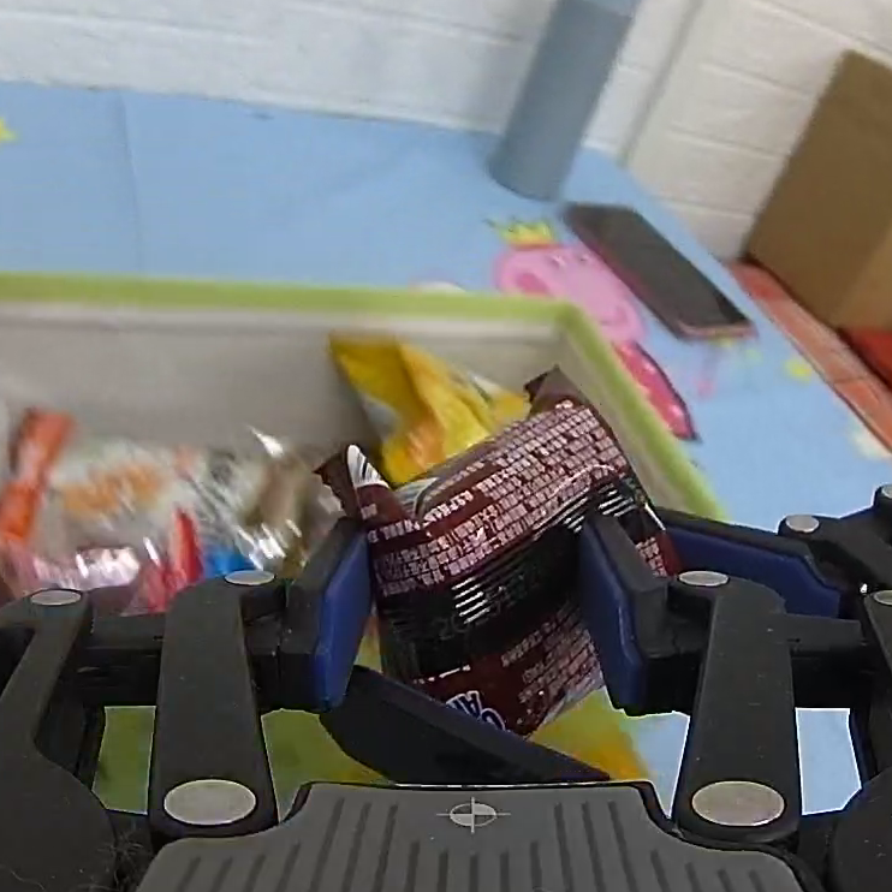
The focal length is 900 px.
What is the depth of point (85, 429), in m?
0.327
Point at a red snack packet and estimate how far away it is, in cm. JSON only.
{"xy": [475, 546], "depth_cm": 14.2}
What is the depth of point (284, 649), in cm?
9.5
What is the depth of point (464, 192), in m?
0.649
